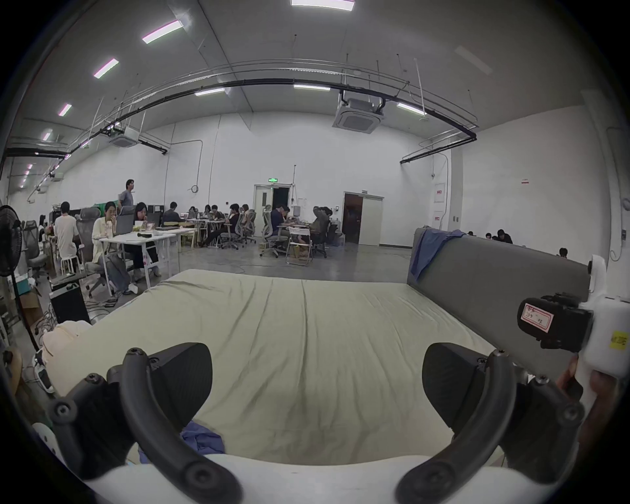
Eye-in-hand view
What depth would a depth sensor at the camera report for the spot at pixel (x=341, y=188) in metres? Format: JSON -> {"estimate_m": 7.09}
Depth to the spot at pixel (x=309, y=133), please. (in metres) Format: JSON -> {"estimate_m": 6.52}
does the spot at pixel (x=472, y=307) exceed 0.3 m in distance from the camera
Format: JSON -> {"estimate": true}
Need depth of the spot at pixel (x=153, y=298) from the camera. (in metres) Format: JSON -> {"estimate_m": 0.82}
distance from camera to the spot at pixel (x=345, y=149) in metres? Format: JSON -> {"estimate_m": 6.76}
